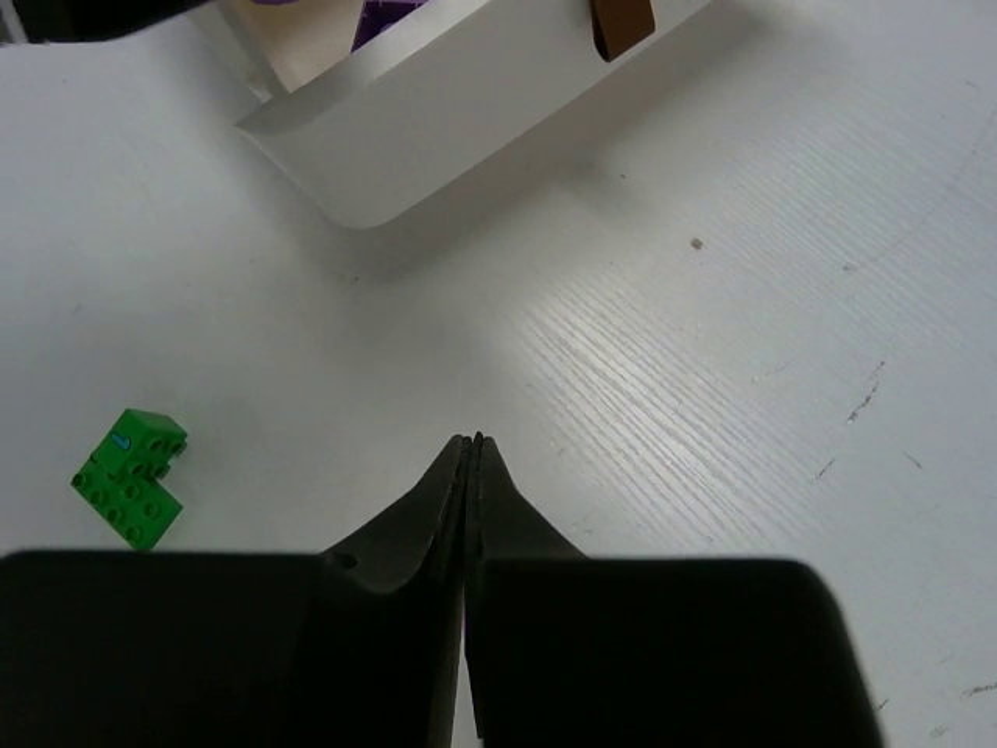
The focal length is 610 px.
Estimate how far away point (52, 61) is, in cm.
42.8
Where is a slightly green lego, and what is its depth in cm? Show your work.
Position in the image: (116, 482)
Edges: (106, 520), (179, 427)
Apparent size = √((179 - 106)² + (520 - 427)²) = 118 px
Real size ≈ 6.1 cm
Distance from the camera = focal length × real size / apparent size = 610 × 6.1 / 118 = 31.5 cm
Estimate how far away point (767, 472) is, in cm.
28.8
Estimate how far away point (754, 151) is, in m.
0.320
